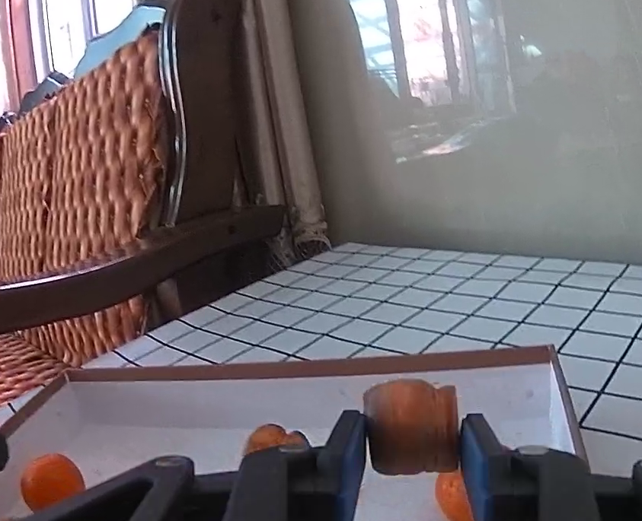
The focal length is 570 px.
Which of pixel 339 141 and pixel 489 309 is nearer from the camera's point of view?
pixel 489 309

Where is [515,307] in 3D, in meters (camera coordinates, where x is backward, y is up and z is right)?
(-0.462, -0.040, 0.164)

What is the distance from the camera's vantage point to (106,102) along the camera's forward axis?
0.850 meters

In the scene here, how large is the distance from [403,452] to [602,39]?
0.524 metres

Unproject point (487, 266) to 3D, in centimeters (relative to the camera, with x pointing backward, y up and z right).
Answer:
(-58.1, -0.6, 17.4)

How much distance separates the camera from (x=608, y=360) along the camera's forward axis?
0.345 m

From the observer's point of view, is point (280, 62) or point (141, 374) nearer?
point (141, 374)

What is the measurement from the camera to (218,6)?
740 millimetres

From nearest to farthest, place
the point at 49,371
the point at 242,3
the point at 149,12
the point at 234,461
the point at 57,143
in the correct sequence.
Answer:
the point at 234,461, the point at 242,3, the point at 149,12, the point at 49,371, the point at 57,143

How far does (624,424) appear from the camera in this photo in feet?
0.910

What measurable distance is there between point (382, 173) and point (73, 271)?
0.410 metres

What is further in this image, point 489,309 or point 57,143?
point 57,143

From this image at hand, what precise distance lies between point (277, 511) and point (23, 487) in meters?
0.284

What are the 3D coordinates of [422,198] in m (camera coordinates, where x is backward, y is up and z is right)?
(-0.714, 0.079, 0.127)

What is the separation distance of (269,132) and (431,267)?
13.02 inches

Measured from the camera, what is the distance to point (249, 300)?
618 millimetres

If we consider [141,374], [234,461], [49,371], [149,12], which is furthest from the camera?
[49,371]

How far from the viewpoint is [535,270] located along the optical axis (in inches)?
21.25

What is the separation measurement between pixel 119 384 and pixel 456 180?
1.519 ft

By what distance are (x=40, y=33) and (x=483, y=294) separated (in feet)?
6.584

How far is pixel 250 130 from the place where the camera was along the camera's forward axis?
804mm

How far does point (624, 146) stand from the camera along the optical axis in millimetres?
509

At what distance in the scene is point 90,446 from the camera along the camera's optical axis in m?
0.359
